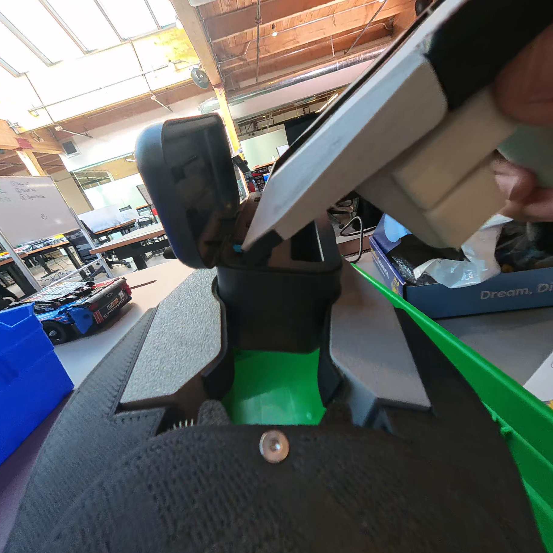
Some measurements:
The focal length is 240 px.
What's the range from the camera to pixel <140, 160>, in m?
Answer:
0.065 metres
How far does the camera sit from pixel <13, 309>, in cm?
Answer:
24.4 centimetres
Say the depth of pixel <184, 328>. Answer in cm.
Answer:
8.2 centimetres
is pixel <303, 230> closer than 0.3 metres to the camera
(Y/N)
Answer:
Y
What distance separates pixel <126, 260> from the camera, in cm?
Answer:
445.2 centimetres
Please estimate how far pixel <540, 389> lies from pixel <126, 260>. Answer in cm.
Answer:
518.3 centimetres
